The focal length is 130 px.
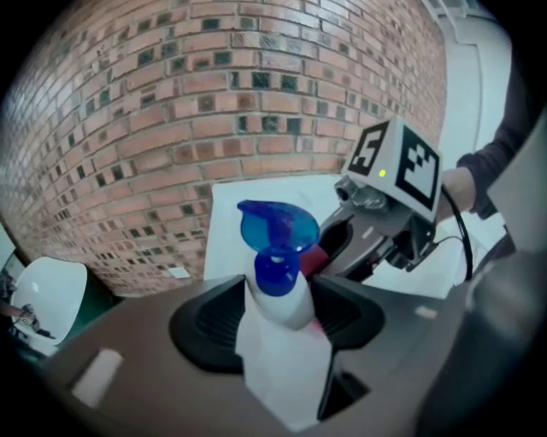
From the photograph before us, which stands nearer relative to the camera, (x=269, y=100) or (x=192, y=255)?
(x=269, y=100)

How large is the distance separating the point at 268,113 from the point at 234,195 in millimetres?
258

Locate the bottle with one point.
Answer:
(278, 341)

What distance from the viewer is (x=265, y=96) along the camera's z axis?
10.79 inches

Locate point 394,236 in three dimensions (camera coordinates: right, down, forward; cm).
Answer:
(9.2, 1.6, 7.7)

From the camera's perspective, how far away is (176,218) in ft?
1.315

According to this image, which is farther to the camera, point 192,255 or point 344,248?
point 192,255

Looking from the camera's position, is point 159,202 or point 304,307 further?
point 159,202

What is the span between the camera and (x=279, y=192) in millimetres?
413

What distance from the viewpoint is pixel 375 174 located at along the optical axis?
8.1 cm

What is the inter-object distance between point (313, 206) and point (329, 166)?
0.206 meters

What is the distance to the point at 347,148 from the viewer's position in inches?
17.08

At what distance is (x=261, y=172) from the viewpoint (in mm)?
405

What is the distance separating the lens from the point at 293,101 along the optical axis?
0.979 feet

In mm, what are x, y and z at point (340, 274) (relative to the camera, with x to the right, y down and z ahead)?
(58, 52, 101)

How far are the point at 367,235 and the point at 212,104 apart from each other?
414 mm

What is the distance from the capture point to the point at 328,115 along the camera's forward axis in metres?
0.344

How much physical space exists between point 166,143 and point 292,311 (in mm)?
448
